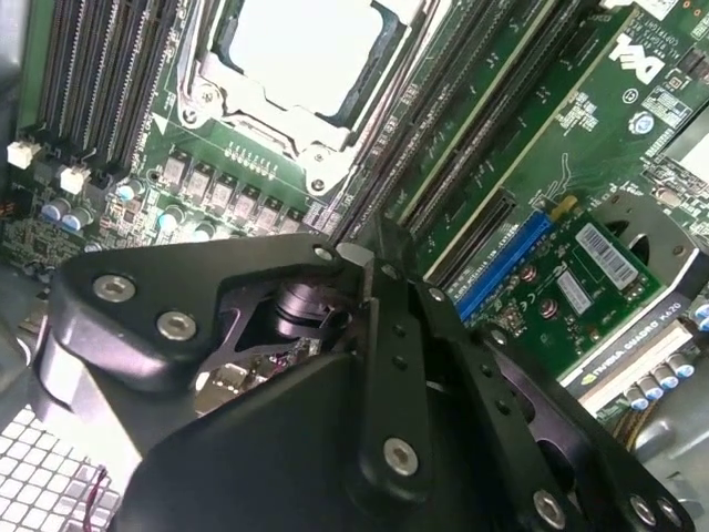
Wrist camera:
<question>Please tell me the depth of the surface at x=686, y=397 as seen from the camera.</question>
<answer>21.6 centimeters</answer>
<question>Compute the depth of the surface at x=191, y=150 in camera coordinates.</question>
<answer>17.7 centimeters</answer>
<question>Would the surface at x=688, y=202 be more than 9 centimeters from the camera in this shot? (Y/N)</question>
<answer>Y</answer>
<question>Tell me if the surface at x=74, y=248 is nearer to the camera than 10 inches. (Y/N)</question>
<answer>Y</answer>
